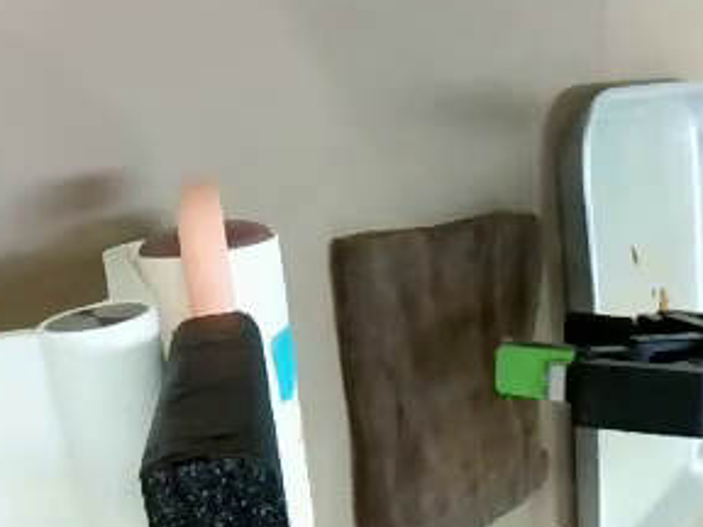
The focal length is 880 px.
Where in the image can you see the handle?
(206, 254)

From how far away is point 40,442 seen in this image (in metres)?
0.191

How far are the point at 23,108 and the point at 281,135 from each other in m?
0.115

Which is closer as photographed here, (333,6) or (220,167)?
(220,167)

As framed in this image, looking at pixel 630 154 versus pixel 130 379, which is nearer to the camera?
pixel 130 379

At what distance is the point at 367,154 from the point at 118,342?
23.1cm

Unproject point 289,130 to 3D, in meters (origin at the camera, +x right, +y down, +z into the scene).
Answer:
(-0.024, -0.053, 0.349)

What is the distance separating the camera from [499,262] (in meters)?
0.459

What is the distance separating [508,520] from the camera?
1.655 feet

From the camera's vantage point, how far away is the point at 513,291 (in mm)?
473

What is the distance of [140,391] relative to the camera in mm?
179

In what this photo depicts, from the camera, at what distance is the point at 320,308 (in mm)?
367

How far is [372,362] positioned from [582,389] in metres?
0.091

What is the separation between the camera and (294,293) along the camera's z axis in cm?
35.3

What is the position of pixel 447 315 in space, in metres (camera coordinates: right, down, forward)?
(0.047, 0.025, 0.422)

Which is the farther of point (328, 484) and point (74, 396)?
point (328, 484)

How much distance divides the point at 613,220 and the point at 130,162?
0.410 meters

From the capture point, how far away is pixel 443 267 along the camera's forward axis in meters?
0.418
